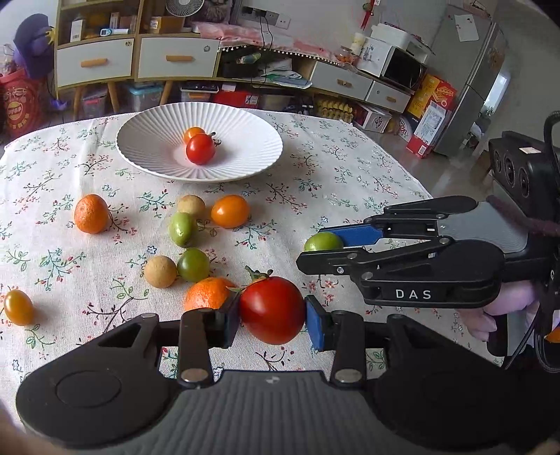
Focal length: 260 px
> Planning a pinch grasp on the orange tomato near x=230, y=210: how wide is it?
Somewhere near 37 millimetres.
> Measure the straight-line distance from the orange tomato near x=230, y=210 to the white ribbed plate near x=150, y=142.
Looks like 156 millimetres.
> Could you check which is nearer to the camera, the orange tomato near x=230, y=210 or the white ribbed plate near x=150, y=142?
Should be the orange tomato.
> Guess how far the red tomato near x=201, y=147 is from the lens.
285 millimetres.
